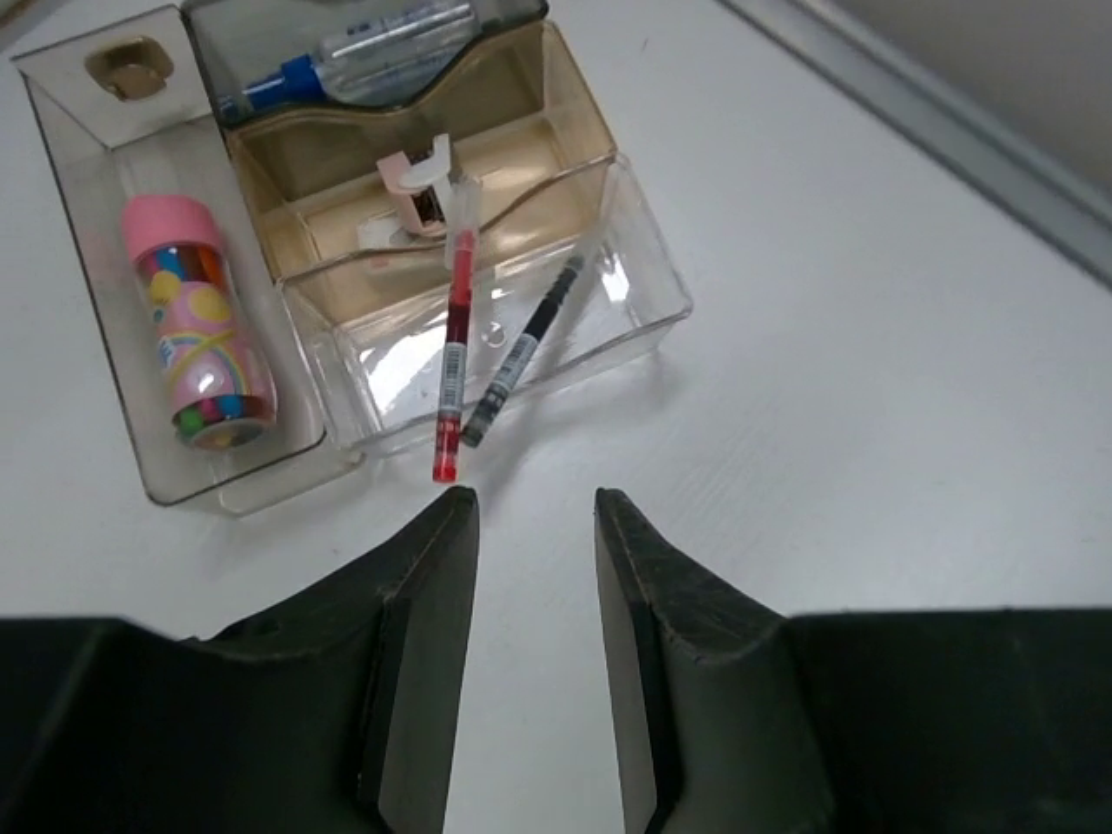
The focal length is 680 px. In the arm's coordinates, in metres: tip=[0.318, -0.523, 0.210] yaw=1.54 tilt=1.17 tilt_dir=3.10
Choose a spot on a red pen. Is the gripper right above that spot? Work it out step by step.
Red pen: at (461, 244)
Going straight down, the gripper lands at: (545, 567)
Offset right in the image ≈ -0.036 m
Offset up in the image ≈ 0.137 m
Image right, in the arm's axes = (cos(yaw), sin(yaw)) = (cos(1.54), sin(1.54)) = (0.031, 1.000)
Image up, in the arm's axes = (-sin(yaw), cos(yaw)) = (-1.000, 0.031)
Move = offset right × image right + offset up × image up = -0.036 × (0.031, 1.000) + 0.137 × (-1.000, 0.031) = (-0.138, -0.032) m
New position = tip + move = (0.318, -0.523) + (-0.138, -0.032) = (0.180, -0.555) m
Distance to move = √((-0.138)² + (-0.032)²) = 0.142 m
Lined up (within 0.02 m)? 0.142 ≥ 0.02, so no
